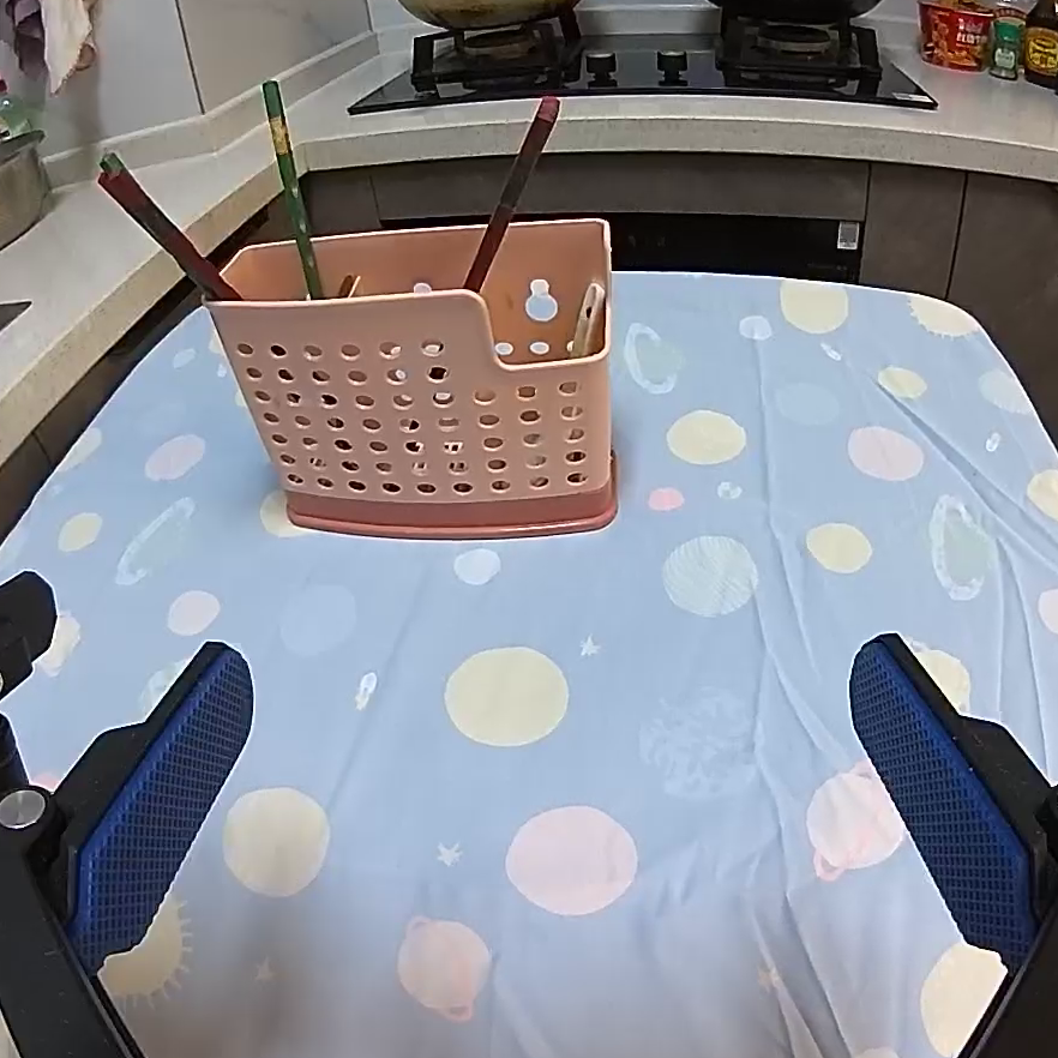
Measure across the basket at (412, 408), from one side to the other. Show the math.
Actual size ≈ 15.5 cm
Opposite edges: (406, 231), (426, 536)
Size in pixels = √((426 - 406)² + (536 - 231)²) = 306 px
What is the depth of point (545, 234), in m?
0.335
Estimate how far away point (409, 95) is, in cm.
91.6
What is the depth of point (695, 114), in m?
0.739
